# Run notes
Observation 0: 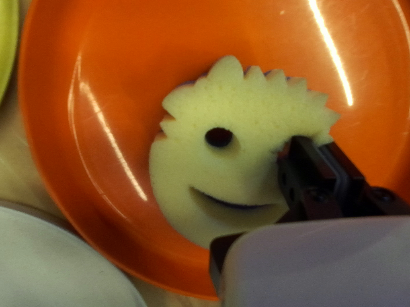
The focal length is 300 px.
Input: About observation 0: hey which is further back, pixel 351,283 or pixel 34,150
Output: pixel 34,150
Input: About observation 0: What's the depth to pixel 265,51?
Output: ~0.182 meters
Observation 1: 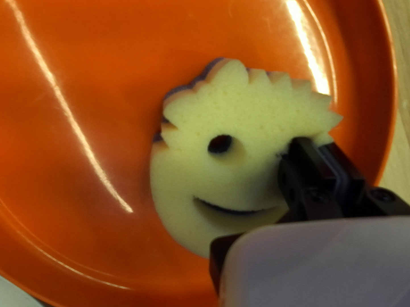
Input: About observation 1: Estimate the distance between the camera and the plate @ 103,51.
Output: ~0.160 meters
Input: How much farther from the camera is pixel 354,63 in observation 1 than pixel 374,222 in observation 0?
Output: 0.091 meters
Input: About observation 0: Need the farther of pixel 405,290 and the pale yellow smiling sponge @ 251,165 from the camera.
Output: the pale yellow smiling sponge @ 251,165
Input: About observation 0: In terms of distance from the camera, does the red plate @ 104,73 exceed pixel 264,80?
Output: yes
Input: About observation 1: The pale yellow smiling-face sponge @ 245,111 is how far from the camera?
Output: ~0.142 meters
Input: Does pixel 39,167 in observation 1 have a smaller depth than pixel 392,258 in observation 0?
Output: no
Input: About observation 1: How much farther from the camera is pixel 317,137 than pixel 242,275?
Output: ~0.078 meters
